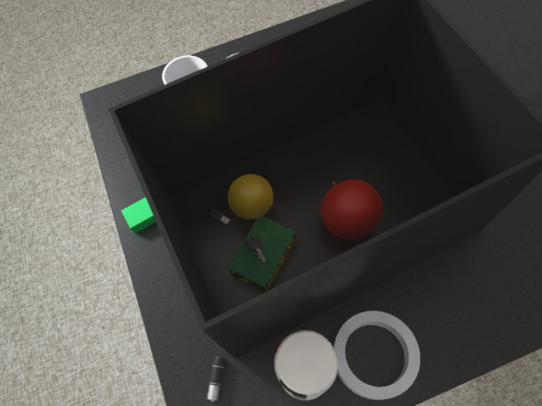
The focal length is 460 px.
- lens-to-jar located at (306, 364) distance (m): 0.443
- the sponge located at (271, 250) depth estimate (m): 0.606
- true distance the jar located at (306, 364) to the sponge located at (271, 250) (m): 0.191
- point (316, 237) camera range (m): 0.642
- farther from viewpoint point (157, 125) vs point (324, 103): point (324, 103)
